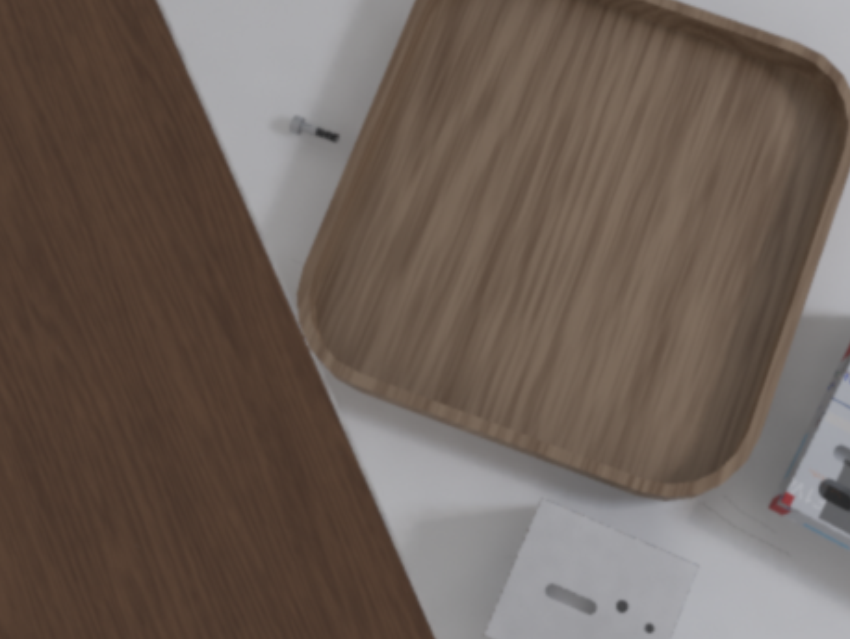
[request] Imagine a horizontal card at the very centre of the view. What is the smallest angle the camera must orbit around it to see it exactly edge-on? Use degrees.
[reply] 78
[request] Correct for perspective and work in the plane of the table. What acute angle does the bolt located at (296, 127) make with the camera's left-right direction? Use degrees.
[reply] 20
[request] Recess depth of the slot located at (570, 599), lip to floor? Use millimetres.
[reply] 9
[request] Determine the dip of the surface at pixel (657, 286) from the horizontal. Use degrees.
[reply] 0
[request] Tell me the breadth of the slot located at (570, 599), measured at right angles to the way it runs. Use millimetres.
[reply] 6
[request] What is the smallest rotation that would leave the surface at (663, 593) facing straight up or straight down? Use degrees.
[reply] 0
